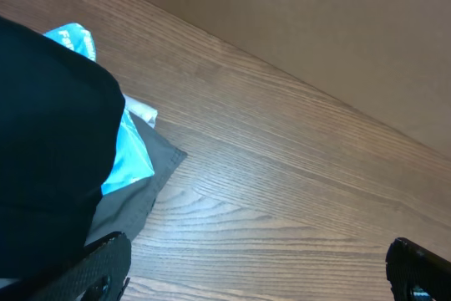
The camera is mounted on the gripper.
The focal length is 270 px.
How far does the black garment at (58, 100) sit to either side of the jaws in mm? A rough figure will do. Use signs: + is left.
170

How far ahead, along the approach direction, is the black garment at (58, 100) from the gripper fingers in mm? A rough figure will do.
150

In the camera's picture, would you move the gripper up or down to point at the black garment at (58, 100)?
up

